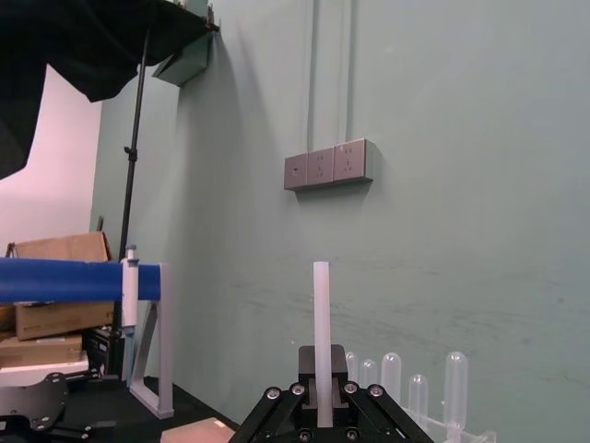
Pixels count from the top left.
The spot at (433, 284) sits 693 millimeters from the camera.
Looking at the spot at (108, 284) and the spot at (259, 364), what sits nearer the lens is the spot at (108, 284).
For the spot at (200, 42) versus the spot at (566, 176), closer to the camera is the spot at (566, 176).
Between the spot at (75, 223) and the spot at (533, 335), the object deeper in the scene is the spot at (75, 223).
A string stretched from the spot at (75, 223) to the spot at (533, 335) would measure 2579 millimeters.
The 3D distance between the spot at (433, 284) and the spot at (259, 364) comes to 583 millimeters.
